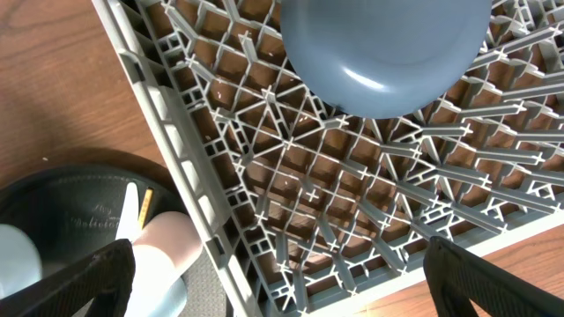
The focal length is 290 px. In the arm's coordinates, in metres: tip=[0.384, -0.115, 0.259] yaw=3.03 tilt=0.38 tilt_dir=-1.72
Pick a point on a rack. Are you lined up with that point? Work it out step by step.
Rack: pixel (353, 202)
Going straight down, the gripper lands at: (277, 175)
Error right in the picture ~ 0.096 m
Error up in the picture ~ -0.034 m
Picture right, in the arm's axes = (cos(yaw), sin(yaw)) = (cos(3.03), sin(3.03)) = (-0.994, 0.111)
Picture up, in the arm's axes = (-sin(yaw), cos(yaw)) = (-0.111, -0.994)
Move = error right * picture right + error up * picture up = 0.096 * (-0.994, 0.111) + (-0.034) * (-0.111, -0.994) = (-0.092, 0.044) m
New position = tip + move = (0.384, -0.115) + (-0.092, 0.044) = (0.292, -0.071) m
Distance to move = sqrt((-0.092)**2 + 0.044**2) = 0.102 m
Lined up (within 0.02 m)? 0.102 >= 0.02, so no
